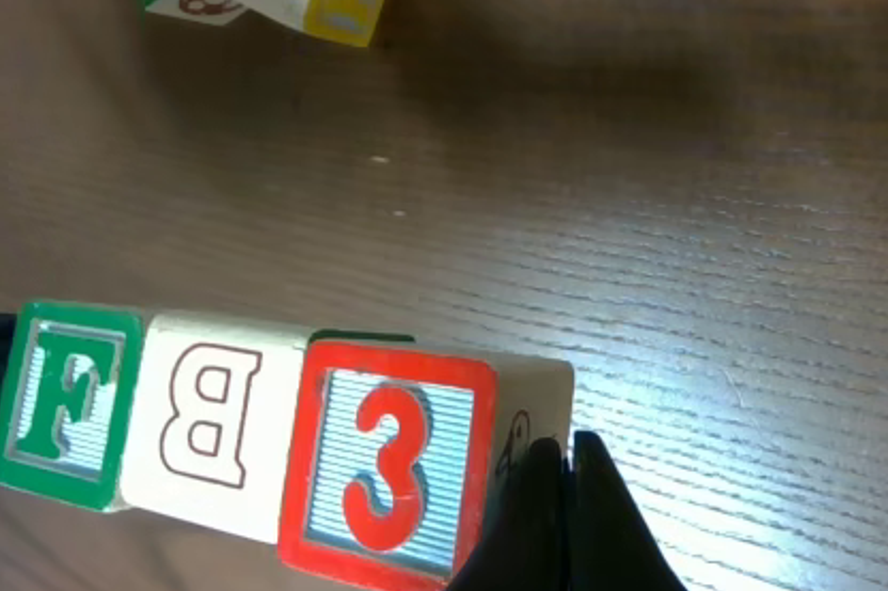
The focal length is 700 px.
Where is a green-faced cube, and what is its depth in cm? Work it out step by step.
Position in the image: (58, 438)
Opposite edges: (53, 498), (77, 305)
Apparent span = √((77 - 53)² + (498 - 305)²) = 194 px
True span ≈ 3.0 cm
Distance = focal length × true span / apparent span = 700 × 3.0 / 194 = 10.8 cm
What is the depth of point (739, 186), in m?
0.177
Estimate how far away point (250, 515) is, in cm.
9.3
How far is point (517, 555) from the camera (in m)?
0.063
